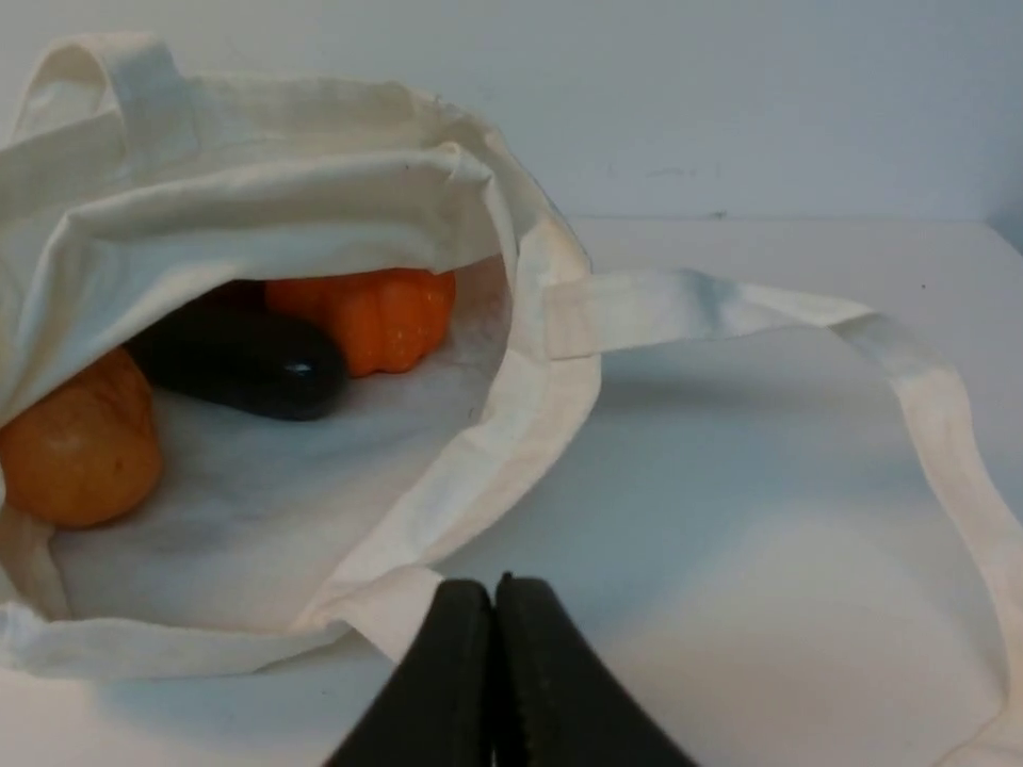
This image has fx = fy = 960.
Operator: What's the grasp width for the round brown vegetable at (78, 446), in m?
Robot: 0.057 meters
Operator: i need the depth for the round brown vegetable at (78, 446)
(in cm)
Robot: 31.9 centimeters
